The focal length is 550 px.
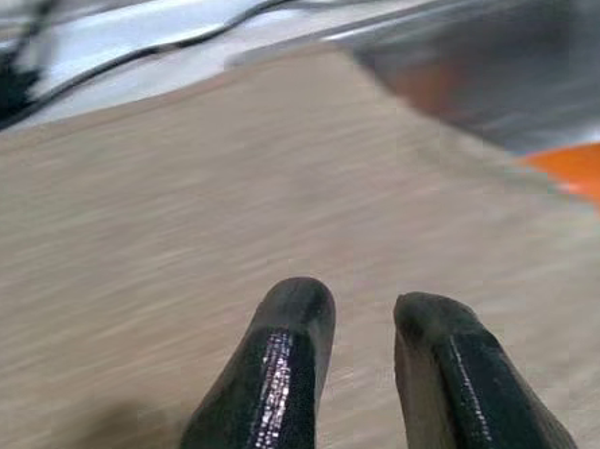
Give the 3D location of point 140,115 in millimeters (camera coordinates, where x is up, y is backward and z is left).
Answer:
(62, -320, 92)

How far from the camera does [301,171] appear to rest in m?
0.262

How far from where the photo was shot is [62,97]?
35.6 cm

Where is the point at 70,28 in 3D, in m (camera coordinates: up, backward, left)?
(0.137, -0.394, 0.161)

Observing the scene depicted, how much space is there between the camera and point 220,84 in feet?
1.117

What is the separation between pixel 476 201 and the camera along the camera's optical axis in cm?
23.2

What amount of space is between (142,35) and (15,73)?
0.314 feet

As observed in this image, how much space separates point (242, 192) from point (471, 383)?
7.75 inches

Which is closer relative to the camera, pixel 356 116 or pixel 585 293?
pixel 585 293

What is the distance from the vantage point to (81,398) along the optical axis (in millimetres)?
173

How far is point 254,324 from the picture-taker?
8.6 cm

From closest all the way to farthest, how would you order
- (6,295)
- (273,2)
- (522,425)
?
(522,425) < (6,295) < (273,2)

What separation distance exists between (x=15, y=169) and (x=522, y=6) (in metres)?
0.420

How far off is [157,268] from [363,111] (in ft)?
0.481

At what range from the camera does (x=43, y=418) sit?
169mm

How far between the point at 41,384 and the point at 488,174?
0.651 ft

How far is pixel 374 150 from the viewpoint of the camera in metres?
0.271

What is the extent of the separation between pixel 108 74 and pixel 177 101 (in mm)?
77

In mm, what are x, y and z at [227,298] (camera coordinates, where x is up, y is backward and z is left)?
(-28, -202, 27)

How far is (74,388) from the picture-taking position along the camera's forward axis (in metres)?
0.176

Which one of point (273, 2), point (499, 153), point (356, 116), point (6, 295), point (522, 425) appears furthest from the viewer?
point (273, 2)

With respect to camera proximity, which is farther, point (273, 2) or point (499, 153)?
point (273, 2)

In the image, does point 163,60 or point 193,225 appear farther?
point 163,60
